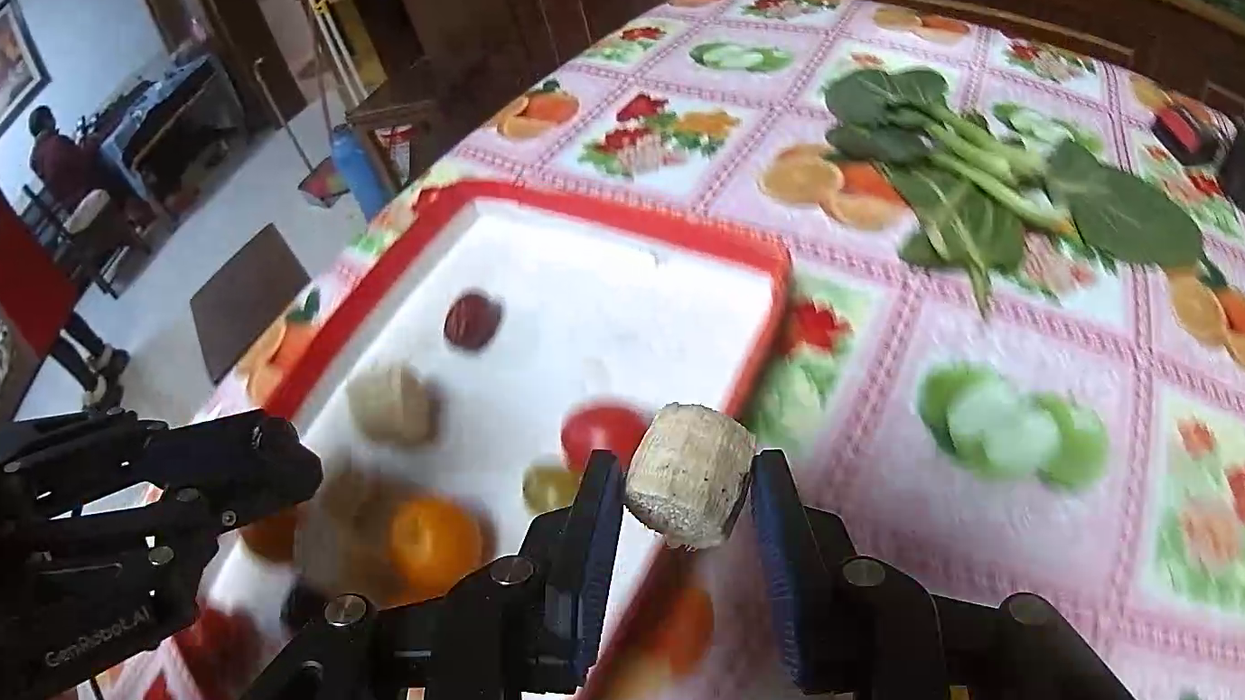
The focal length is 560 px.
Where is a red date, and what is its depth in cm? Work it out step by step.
Position in the image: (473, 319)
Edges: (458, 349), (486, 293)
Size in the image = sqrt((486 - 458)**2 + (349 - 293)**2) = 63 px
Actual size ~ 2.9 cm
Depth = focal length * actual size / size in the image = 560 * 2.9 / 63 = 25.8 cm
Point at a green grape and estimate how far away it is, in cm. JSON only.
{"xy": [549, 485], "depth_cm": 18.3}
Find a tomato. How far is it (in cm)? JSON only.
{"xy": [605, 431], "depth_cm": 18.6}
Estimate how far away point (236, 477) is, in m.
0.113
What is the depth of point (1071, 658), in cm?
5.3
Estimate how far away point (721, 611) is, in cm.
16.8
